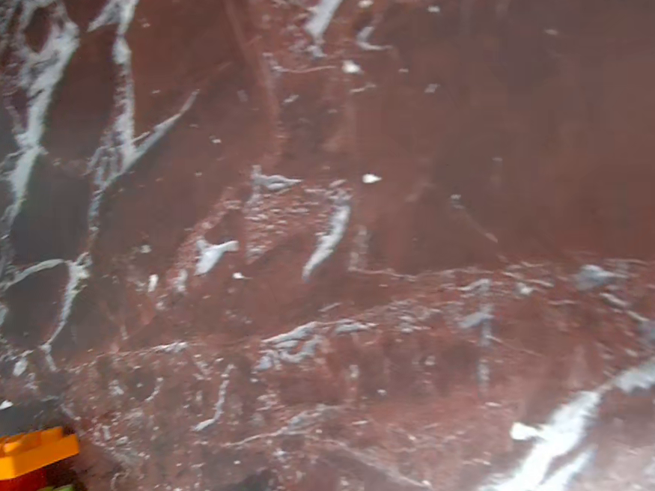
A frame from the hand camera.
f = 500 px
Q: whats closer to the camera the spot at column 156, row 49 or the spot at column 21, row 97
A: spot at column 156, row 49
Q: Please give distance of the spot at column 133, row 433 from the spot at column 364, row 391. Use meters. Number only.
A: 0.135
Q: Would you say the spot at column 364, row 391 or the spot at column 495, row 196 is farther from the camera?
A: spot at column 364, row 391
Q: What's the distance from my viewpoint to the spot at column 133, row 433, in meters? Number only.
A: 0.270
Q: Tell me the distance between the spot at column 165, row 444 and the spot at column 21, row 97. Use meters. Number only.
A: 0.192
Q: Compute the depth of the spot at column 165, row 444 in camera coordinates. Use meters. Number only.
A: 0.257
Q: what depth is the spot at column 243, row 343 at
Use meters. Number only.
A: 0.229
